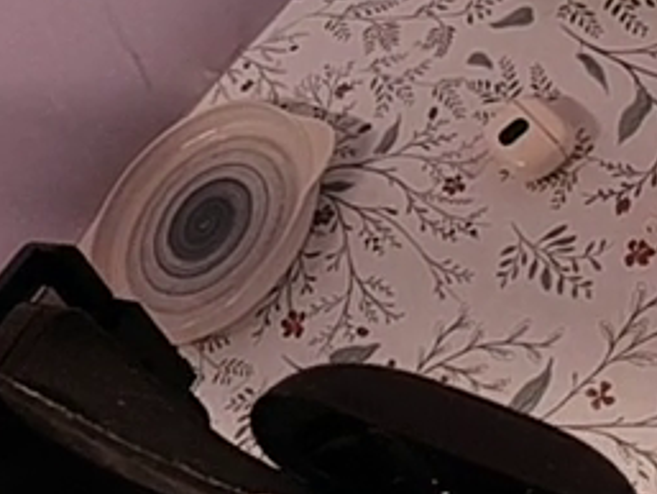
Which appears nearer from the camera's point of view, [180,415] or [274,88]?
[180,415]

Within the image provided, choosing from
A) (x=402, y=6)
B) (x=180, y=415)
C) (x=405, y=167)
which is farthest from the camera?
(x=402, y=6)

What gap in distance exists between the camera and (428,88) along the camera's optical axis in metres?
0.569

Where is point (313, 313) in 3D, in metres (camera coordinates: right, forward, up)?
(-0.009, 0.519, -0.039)

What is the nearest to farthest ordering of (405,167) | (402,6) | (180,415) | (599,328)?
(180,415)
(599,328)
(405,167)
(402,6)

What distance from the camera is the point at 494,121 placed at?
49.3cm

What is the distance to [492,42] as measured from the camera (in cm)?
56.1

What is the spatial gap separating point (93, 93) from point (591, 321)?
472mm

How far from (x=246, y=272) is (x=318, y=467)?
1.440 feet

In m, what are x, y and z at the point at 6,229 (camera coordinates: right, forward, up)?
(-0.275, 0.714, 0.008)

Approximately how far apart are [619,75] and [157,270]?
1.088 ft

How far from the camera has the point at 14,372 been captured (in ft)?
0.490

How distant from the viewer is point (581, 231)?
0.451 meters

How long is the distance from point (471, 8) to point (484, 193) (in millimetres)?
162

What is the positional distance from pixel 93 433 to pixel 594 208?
1.202ft

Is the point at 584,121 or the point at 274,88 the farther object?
the point at 274,88

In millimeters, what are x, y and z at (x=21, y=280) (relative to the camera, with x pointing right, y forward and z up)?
(-65, 177, -8)

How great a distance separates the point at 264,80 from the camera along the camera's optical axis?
2.183 ft

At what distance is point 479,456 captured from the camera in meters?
0.101

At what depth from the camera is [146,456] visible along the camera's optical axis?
0.135 m

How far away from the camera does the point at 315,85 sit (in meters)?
0.629

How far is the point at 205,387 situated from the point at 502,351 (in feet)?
0.632
